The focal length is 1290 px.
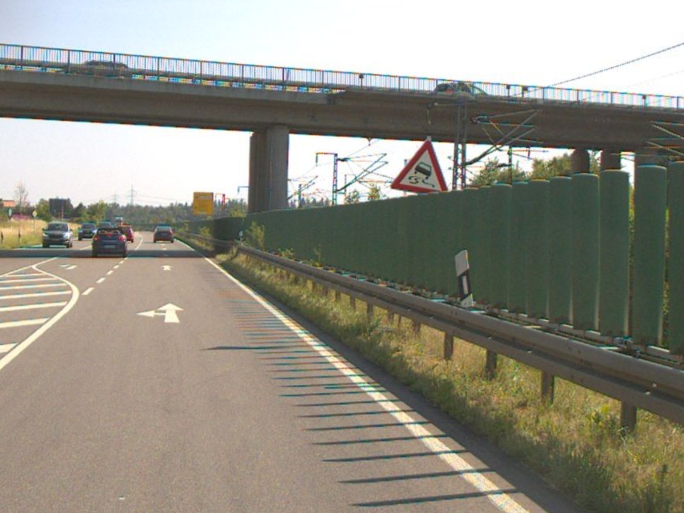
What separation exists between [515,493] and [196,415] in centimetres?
353

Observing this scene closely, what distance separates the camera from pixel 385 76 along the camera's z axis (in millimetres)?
69525

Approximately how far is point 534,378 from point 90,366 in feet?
15.3

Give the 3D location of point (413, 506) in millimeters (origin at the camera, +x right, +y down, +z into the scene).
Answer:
(388, 1316, 7267)

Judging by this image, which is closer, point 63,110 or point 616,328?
point 616,328

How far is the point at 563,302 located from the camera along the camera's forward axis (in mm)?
11319

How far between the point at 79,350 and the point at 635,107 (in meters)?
67.4

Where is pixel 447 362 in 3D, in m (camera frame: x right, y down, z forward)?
(1.17, 1.13, 14.78)

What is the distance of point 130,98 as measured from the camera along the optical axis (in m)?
63.8

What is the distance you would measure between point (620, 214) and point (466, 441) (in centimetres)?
204

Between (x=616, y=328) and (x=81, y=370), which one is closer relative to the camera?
(x=616, y=328)

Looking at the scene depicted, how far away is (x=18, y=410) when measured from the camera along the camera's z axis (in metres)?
10.3

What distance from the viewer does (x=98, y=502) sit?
7.03 m

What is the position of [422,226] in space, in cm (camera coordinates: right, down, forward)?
(106, -38, 1732)

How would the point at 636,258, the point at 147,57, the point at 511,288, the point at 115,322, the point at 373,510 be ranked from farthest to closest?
the point at 147,57
the point at 115,322
the point at 511,288
the point at 636,258
the point at 373,510

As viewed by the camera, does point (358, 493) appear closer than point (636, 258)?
Yes

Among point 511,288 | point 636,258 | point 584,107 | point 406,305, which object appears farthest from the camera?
point 584,107

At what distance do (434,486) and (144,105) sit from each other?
5798 centimetres

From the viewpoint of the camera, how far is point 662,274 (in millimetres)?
9313

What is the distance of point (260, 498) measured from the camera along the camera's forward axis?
7.34 m

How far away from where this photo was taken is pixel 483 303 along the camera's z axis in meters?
14.1

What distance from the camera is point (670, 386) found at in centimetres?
819

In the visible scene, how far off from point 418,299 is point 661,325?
649 centimetres
